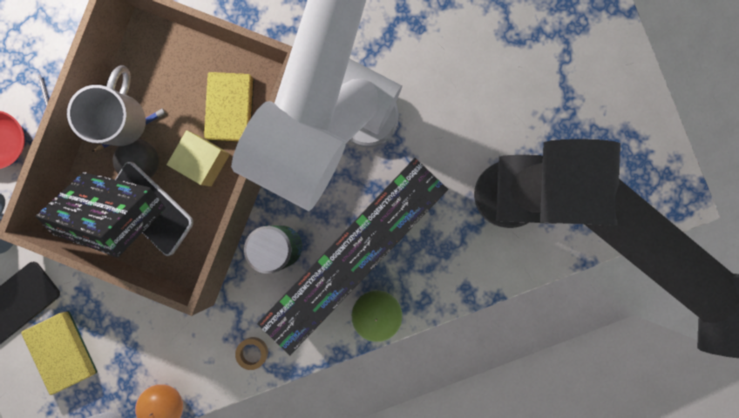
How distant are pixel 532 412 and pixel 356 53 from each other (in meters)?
0.758

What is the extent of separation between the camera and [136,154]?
39.93 inches

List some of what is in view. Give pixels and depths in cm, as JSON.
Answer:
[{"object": "block", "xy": [198, 158], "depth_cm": 101.5}, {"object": "sponge", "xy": [59, 352], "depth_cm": 105.0}, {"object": "can", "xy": [272, 248], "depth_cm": 94.9}]

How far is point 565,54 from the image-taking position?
41.74 inches

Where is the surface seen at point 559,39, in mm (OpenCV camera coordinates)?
(293, -262, 1061)

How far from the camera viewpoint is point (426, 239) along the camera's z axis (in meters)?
1.063

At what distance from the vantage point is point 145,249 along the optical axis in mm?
1076

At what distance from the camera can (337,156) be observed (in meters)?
0.607

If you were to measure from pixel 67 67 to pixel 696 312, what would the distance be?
866 millimetres

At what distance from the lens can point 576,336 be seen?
5.679 feet

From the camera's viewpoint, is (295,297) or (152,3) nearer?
(295,297)

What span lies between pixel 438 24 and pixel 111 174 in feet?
1.845

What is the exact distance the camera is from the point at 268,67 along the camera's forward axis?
1073 millimetres

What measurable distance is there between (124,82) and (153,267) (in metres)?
0.288

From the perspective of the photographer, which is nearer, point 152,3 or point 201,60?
point 152,3

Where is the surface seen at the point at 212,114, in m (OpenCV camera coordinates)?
(-0.240, -0.144, 1.049)

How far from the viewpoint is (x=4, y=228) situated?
3.166 feet

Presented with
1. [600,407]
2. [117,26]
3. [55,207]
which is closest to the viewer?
[55,207]
